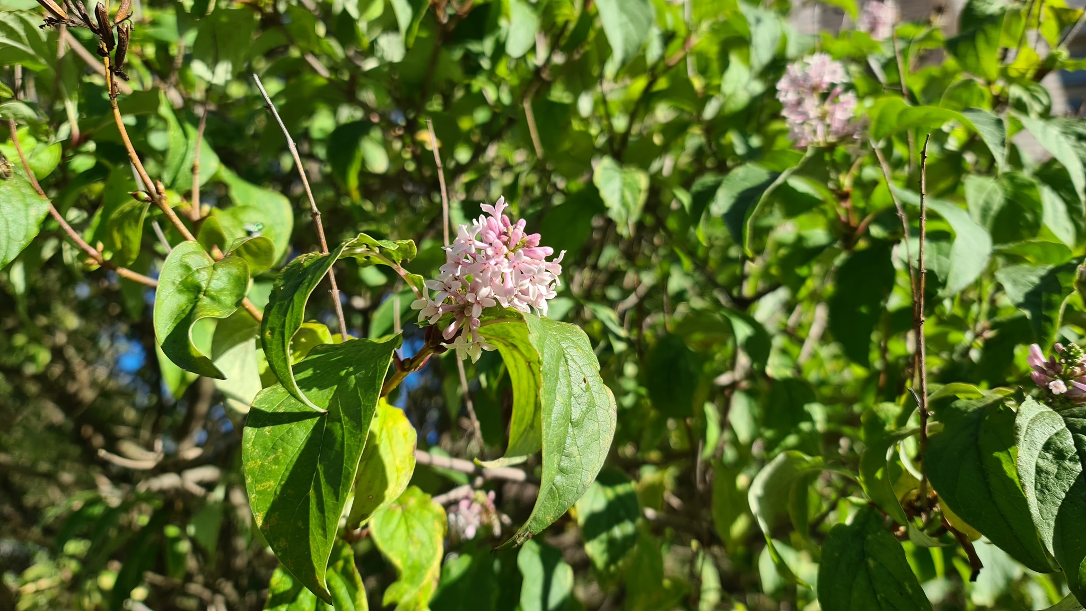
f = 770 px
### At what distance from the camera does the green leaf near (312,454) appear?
Approximately 20.1 centimeters.

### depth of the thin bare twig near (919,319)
Approximately 24.1 centimeters.

